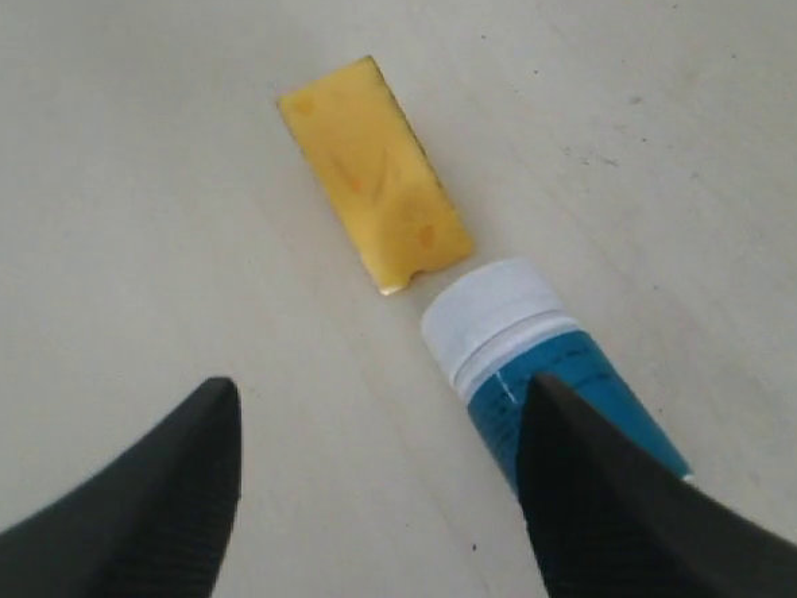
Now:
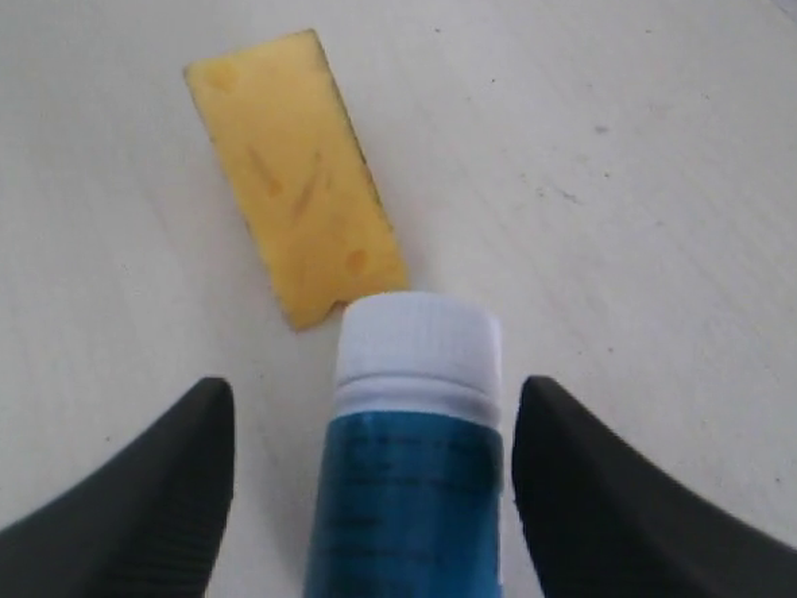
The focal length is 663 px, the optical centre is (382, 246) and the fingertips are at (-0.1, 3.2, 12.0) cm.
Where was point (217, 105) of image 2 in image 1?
[303, 127]
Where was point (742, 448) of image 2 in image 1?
[777, 356]
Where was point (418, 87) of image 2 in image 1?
[468, 84]
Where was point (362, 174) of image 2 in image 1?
[422, 164]
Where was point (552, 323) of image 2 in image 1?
[602, 270]
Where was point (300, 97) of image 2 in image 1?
[365, 111]
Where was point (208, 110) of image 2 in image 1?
[297, 131]
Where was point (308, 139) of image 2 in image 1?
[376, 142]
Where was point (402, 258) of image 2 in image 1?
[465, 229]
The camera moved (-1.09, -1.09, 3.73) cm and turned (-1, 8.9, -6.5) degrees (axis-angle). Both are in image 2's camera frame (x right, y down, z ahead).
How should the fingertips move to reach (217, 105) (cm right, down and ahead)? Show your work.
Same point in image 1: (303, 127)
Lens distortion: small
Without the rotation = (303, 127) rotated by (1, -8.9, 6.5) degrees = (211, 97)
Parallax in y = 97 - 105 = -8 px, too small to triangulate
Depth by eye ≈ 16.0 cm
Right of the camera = (x - centre x) × depth / focal length = (217 - 382) × 16.0 / 663 = -4.0 cm
Down from the camera = (y - centre y) × depth / focal length = (105 - 246) × 16.0 / 663 = -3.4 cm
From the fingertips = (right, down, depth) - fingertips = (-4.0, -3.4, 16.0) - (-0.1, 3.2, 12.0) = (-3.9, -6.6, 4.0) cm
Between the fingers? no
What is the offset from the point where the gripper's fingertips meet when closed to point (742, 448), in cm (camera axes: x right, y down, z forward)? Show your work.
Same point in image 1: (777, 356)
Lens distortion: small
Without the rotation = (777, 356) rotated by (1, -8.9, 6.5) degrees = (635, 372)
Parallax in x = 635 - 742 = -107 px
Pixels from centre = 635 - 382 = 253 px
Depth = (focal length × move right - pixels from centre × move ahead) / parallax = (663 × (-1.09) - 253 × 3.73) / (-107) = (-722.67 - 943.69) / (-107) = -1666.36 / (-107) = 15.6 cm
Right of the camera = (x - centre x) × depth / focal length = (742 - 382) × 15.6 / 663 = 8.5 cm
Down from the camera = (y - centre y) × depth / focal length = (448 - 246) × 15.6 / 663 = 4.8 cm
From the fingertips = (right, down, depth) - fingertips = (8.5, 4.8, 15.6) - (-0.1, 3.2, 12.0) = (8.6, 1.6, 3.6) cm
Between the fingers? no
